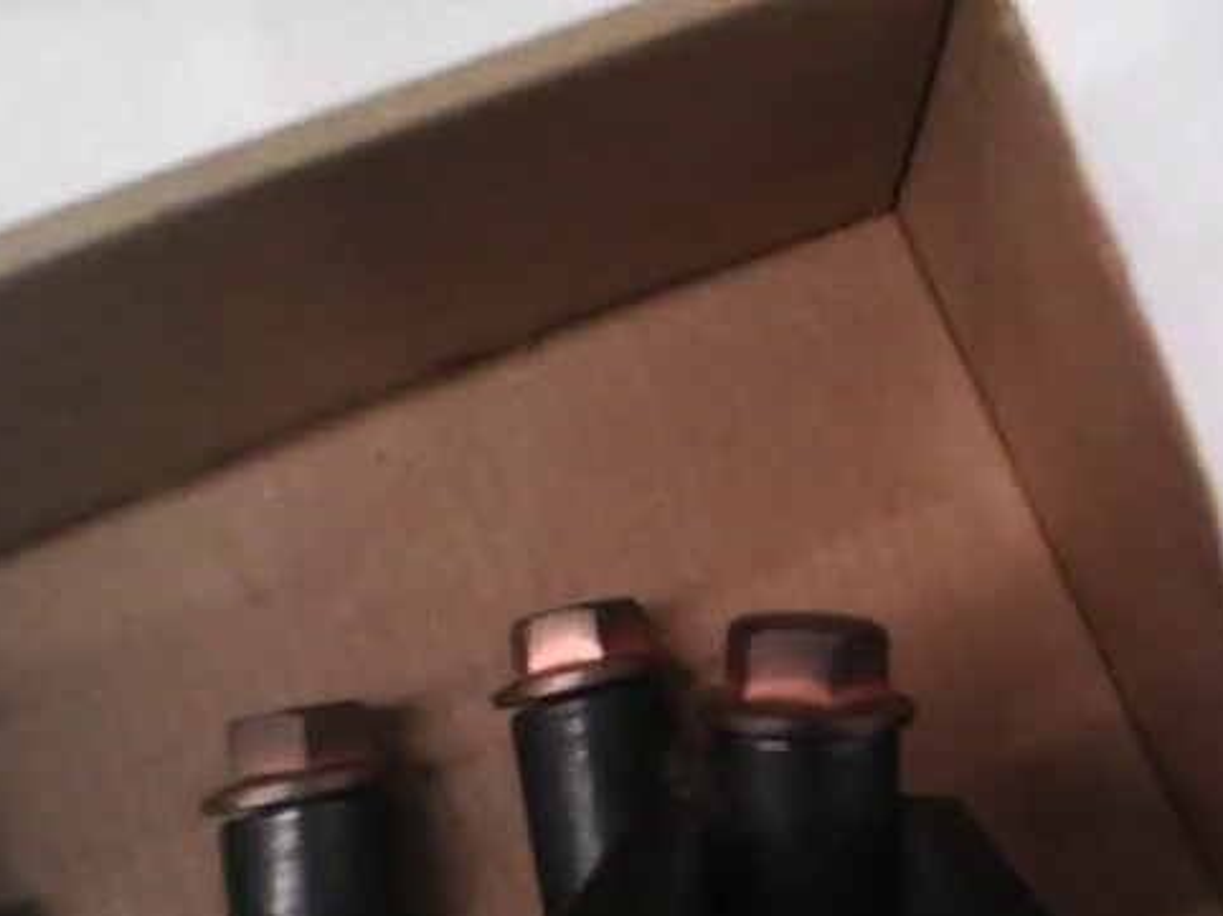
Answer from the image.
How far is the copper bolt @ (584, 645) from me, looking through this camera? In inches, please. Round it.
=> about 5 in
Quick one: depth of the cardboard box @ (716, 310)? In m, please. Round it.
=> about 0.16 m
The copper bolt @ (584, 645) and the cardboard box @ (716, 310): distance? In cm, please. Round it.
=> about 5 cm
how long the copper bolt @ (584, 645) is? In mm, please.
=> about 15 mm
